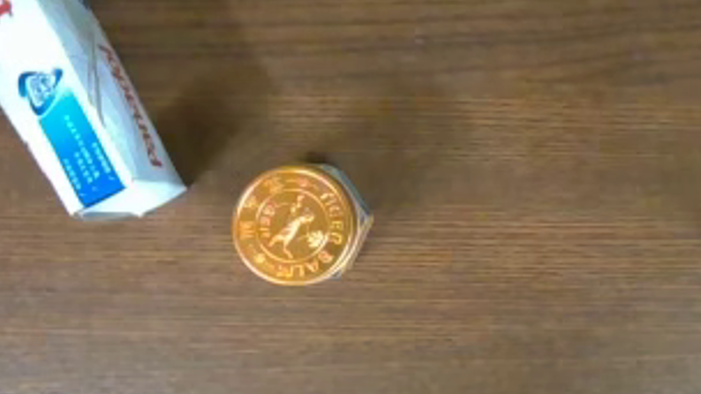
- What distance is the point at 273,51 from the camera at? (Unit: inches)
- ~12.0 inches
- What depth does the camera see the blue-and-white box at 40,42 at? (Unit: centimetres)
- ~26.3 centimetres
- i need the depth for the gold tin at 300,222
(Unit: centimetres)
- ~24.5 centimetres
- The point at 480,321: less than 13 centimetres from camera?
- No
